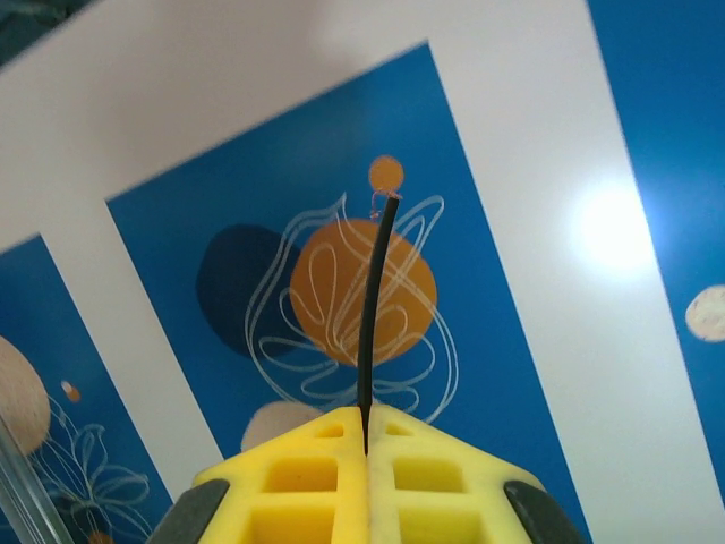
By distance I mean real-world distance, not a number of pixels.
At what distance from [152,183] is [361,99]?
265mm

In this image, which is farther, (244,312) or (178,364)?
(178,364)

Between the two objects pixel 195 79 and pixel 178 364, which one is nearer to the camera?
pixel 195 79

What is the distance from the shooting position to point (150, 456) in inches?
24.90

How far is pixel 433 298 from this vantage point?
0.450 meters

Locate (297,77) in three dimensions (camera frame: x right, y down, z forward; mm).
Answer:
(-61, -189, 432)

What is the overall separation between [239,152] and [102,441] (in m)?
0.491

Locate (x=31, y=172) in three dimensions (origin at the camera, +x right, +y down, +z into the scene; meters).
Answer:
(-0.417, -0.126, 0.558)

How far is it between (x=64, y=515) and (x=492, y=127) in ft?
2.859

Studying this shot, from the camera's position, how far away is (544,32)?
36.2cm

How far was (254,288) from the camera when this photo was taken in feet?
1.668

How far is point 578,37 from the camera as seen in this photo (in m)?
0.356

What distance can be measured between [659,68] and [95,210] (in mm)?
601

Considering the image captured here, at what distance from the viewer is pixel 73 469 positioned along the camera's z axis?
69.0cm

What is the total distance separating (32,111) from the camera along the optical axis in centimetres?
53.4

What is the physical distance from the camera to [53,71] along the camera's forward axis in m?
0.511

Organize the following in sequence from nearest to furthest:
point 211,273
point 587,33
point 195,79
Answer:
point 587,33 → point 195,79 → point 211,273
